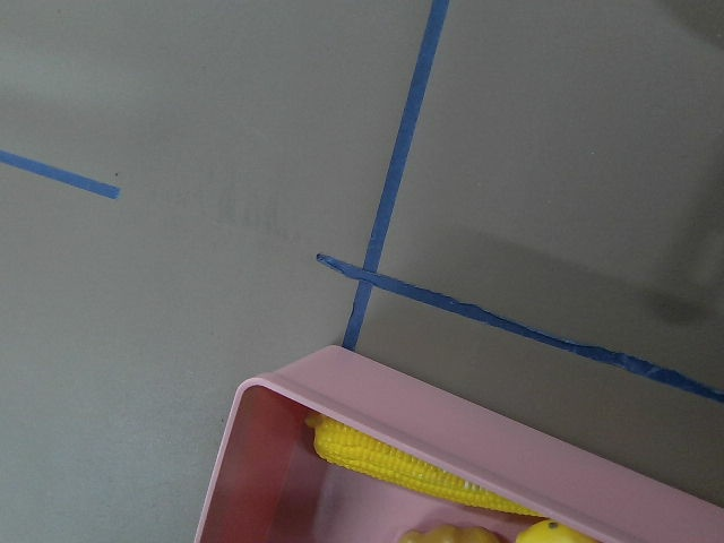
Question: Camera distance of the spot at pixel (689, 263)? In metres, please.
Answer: The distance from the camera to the spot at pixel (689, 263) is 0.291 metres.

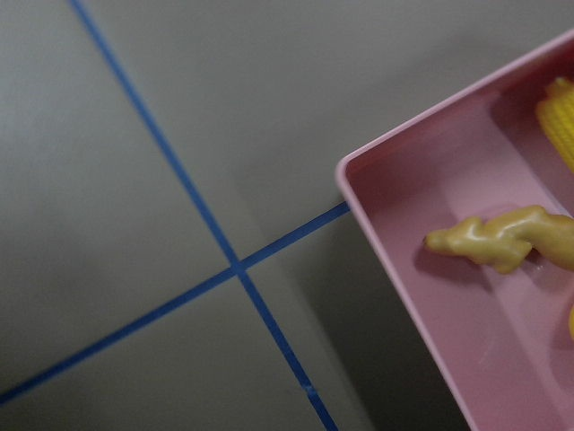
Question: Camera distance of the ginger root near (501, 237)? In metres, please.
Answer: The distance from the camera to the ginger root near (501, 237) is 0.339 metres.

